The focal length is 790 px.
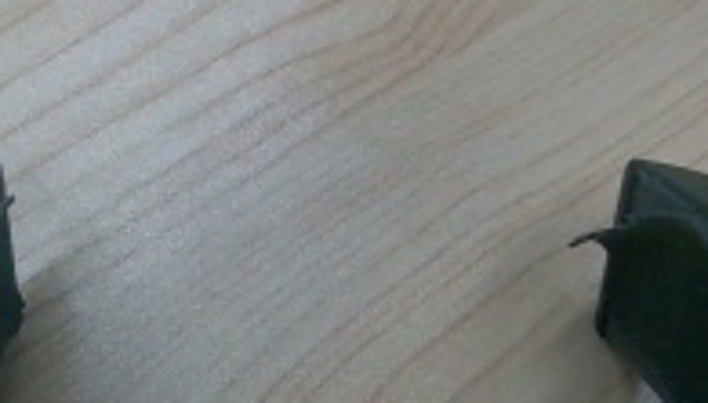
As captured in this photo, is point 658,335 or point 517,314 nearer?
point 658,335

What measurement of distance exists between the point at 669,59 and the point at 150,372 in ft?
0.298

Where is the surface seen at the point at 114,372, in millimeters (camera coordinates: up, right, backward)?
(-21, -30, -96)

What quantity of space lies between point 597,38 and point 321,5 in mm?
43

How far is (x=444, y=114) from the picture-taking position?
0.119 m

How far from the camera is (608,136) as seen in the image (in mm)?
120

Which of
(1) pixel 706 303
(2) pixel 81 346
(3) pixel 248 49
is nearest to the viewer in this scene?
(1) pixel 706 303

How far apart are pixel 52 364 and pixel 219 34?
56 mm

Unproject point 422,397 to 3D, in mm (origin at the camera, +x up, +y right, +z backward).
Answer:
(-24, 8, -100)

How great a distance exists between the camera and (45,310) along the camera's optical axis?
0.098 m

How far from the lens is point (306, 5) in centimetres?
12.5

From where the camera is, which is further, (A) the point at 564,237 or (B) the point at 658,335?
(A) the point at 564,237

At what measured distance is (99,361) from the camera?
96mm

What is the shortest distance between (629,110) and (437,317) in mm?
45

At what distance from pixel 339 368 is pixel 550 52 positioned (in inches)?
2.37

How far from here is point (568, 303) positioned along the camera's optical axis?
108 millimetres

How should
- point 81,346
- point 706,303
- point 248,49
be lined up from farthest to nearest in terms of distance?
point 248,49 → point 81,346 → point 706,303

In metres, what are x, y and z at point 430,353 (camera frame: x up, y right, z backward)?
(-0.019, 0.009, -0.102)

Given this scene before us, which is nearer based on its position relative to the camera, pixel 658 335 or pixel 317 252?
pixel 658 335

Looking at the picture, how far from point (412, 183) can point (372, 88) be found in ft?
0.054

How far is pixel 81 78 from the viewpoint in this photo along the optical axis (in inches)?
4.51

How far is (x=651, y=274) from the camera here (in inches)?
3.34

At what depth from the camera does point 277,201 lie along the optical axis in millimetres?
109
